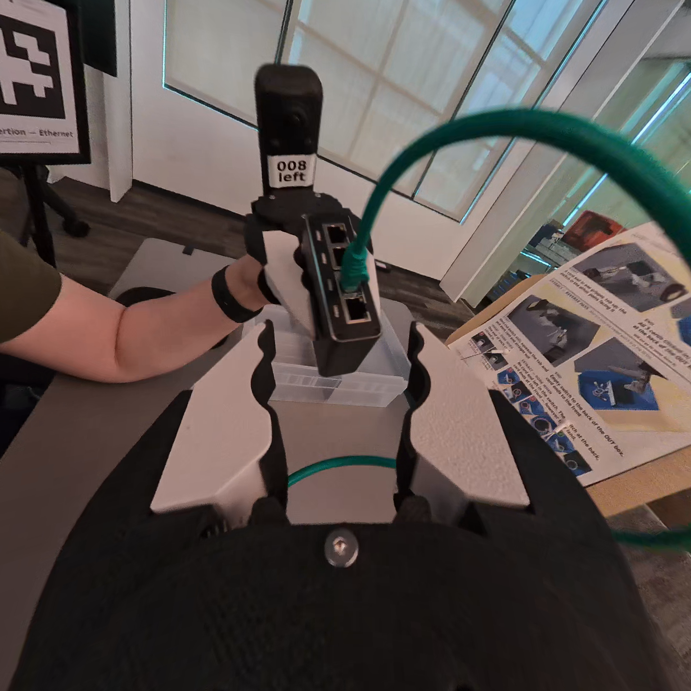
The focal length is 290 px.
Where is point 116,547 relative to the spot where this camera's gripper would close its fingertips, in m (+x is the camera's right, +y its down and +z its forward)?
(-0.041, 0.049, -0.100)

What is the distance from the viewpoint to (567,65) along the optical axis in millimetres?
2510

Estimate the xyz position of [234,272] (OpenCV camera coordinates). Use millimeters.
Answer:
(-120, -79, 315)

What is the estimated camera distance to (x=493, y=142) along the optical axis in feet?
9.464

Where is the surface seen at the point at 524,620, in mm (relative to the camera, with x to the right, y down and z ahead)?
(26, 40, 42)

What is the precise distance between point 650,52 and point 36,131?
153.73 inches

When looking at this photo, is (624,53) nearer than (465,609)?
No

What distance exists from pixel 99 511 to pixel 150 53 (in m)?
3.014

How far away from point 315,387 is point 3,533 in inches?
13.96

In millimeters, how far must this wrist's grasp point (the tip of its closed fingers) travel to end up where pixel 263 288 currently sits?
106

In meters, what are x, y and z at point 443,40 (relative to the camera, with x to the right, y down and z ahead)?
(0.772, -2.412, 2.290)

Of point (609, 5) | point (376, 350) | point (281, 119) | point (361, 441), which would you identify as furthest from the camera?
point (609, 5)

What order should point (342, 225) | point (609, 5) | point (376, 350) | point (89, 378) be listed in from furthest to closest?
1. point (609, 5)
2. point (376, 350)
3. point (89, 378)
4. point (342, 225)

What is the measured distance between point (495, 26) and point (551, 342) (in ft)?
10.700

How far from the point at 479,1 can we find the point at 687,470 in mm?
3384

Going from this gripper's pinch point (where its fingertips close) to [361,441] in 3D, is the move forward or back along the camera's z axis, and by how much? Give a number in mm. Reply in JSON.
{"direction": "forward", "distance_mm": 346}

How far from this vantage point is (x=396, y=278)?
334.2 centimetres

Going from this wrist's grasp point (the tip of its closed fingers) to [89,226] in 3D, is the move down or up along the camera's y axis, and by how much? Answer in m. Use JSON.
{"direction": "up", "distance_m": 0.708}

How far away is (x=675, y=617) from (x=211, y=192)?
3992 mm

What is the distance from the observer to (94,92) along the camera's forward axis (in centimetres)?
182.2

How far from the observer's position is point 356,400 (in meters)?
0.543

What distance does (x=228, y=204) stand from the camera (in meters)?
2.633

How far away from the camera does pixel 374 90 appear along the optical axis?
240.1cm

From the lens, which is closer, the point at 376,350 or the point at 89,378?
the point at 89,378

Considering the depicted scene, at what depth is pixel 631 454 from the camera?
1.101ft

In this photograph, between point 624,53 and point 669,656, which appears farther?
point 624,53

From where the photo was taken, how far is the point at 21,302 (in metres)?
0.293
